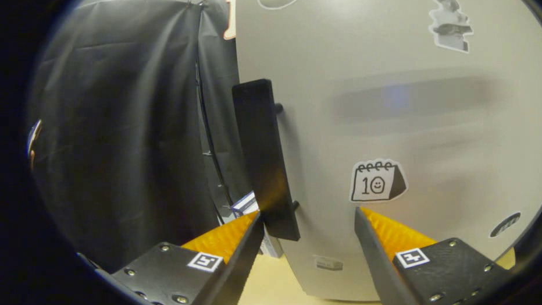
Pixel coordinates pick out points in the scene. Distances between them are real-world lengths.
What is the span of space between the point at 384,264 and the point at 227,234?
3.72 inches

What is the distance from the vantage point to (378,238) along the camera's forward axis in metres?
0.089

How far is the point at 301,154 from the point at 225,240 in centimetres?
9.0

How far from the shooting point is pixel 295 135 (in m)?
0.141

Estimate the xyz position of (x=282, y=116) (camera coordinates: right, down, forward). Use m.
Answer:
(0.008, -0.031, 0.141)

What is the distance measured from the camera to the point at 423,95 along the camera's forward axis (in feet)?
0.278

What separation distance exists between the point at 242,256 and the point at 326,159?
3.74 inches

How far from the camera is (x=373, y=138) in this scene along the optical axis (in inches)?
4.38

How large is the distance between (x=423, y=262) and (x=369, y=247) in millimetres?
46

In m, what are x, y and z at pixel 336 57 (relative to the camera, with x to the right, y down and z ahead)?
(0.040, -0.072, 0.106)

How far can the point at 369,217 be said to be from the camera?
0.115m

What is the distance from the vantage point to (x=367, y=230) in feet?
0.339

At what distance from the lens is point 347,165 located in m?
0.127

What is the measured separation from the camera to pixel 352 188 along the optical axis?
0.429 feet

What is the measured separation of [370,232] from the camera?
9.8cm

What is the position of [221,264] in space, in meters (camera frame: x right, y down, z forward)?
(-0.028, 0.063, 0.076)
